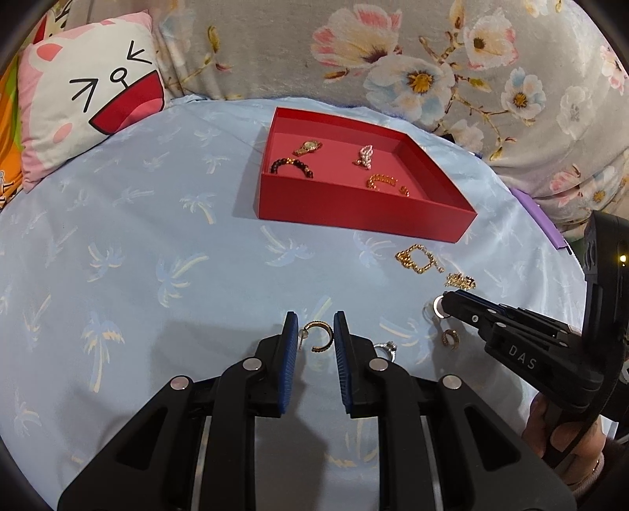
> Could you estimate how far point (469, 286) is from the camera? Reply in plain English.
22.0 centimetres from the camera.
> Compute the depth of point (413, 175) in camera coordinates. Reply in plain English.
Roughly 36.7 centimetres.
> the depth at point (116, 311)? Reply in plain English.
The depth is 12.6 centimetres.
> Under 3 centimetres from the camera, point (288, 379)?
No
